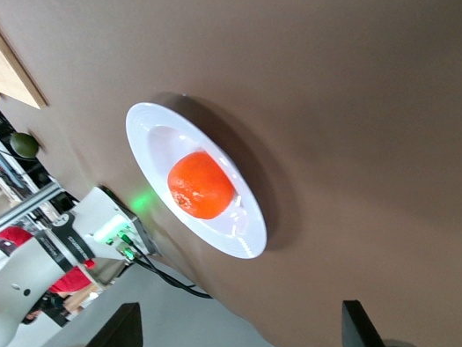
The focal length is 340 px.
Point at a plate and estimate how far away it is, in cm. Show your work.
Location: (162, 136)
Edge pixels: (128, 113), (264, 248)
Size in the image = √((264 - 128)² + (248 - 113)²) = 192 px
Physical size ≈ 21.2 cm
Depth = focal length · physical size / size in the image = 340 · 21.2 / 192 = 37.5 cm
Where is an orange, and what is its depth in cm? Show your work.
Location: (201, 188)
Edge pixels: (177, 162), (221, 211)
Size in the image = √((221 - 177)² + (211 - 162)²) = 66 px
Physical size ≈ 7.0 cm
Depth = focal length · physical size / size in the image = 340 · 7.0 / 66 = 36.1 cm
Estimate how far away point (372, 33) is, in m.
0.189
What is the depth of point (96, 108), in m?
0.542
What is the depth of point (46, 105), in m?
0.722
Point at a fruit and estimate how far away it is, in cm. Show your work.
Location: (25, 145)
Edge pixels: (21, 156), (27, 134)
Size in the image = √((27 - 21)² + (156 - 134)²) = 23 px
Physical size ≈ 7.3 cm
Depth = focal length · physical size / size in the image = 340 · 7.3 / 23 = 107.9 cm
